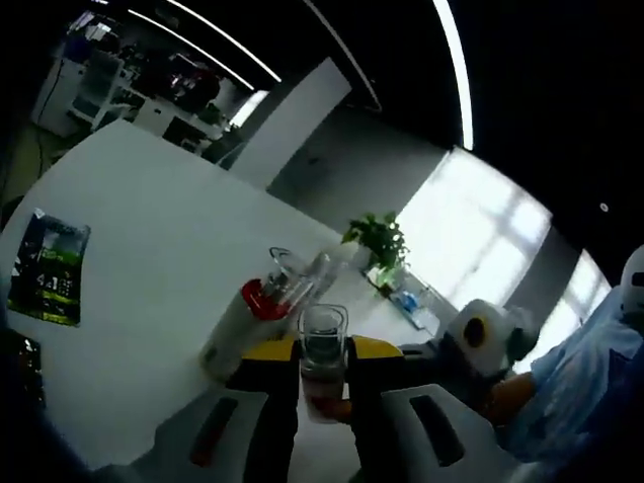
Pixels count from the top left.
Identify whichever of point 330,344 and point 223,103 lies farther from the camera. Probably point 223,103.
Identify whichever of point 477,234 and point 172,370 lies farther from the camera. Probably point 477,234.
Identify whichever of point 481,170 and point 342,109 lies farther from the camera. Probably point 342,109.
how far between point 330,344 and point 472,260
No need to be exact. That's roughly 257cm.
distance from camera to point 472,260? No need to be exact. I'd estimate 201cm.
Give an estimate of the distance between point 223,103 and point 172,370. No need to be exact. Around 527cm, point to point.
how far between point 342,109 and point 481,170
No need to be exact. Somewhere around 269cm.
